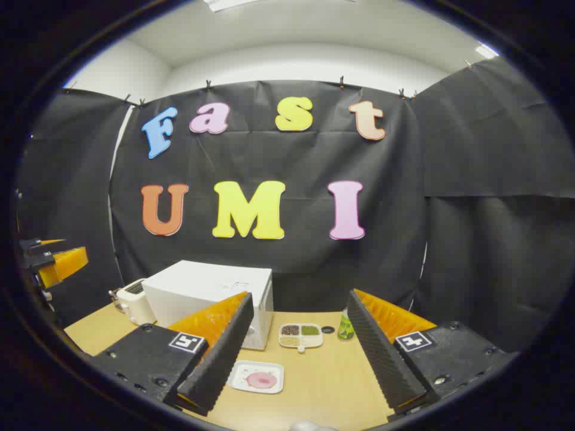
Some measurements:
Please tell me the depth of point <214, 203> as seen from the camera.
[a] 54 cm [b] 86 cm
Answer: [b] 86 cm
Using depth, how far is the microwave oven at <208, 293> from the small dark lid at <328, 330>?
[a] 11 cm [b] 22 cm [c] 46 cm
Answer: [c] 46 cm
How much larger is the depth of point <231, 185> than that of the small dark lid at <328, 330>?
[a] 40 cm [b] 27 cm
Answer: [b] 27 cm
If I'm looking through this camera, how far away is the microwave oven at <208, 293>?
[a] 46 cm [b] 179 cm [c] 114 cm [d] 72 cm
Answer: [a] 46 cm
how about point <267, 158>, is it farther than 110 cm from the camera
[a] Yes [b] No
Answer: [b] No
